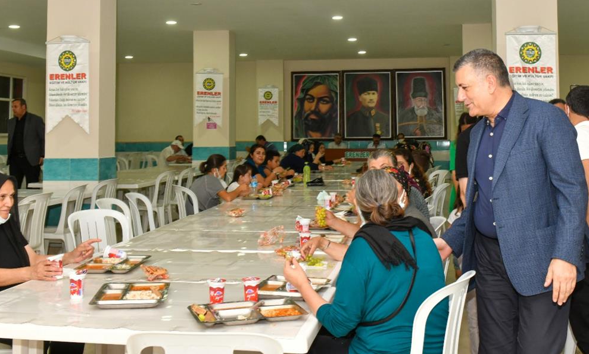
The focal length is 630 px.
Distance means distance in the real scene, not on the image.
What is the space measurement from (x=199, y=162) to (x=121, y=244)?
6868 mm

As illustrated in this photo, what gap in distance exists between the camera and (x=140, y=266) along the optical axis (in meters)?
2.73

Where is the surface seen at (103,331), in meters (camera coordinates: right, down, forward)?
(-0.55, 0.44, 1.85)

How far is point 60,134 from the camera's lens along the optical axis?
22.0 ft

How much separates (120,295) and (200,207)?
354 cm

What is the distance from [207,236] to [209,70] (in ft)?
22.8

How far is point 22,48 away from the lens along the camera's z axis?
470 inches

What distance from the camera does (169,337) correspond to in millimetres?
1588

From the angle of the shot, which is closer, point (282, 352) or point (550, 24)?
point (282, 352)

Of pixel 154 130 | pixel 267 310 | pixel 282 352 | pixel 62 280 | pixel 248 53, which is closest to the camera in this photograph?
pixel 282 352

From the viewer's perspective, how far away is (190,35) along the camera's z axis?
35.7 ft

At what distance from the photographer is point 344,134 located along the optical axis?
14.6m

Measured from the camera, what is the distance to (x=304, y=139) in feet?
44.7

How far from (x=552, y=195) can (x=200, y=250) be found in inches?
67.0

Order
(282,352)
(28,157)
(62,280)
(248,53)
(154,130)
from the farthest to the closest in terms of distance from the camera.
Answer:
(154,130) > (248,53) > (28,157) > (62,280) > (282,352)

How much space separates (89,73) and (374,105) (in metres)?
8.79

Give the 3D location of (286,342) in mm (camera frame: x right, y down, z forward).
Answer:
(-23, 458, 1755)

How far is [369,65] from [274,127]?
8.59ft

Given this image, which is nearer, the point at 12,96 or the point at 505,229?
the point at 505,229

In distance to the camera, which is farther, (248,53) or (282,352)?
(248,53)

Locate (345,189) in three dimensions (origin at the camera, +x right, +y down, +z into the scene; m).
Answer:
(0.53, 0.13, 6.56)

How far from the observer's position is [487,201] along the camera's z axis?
7.38 ft

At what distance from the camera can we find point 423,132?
46.5 ft
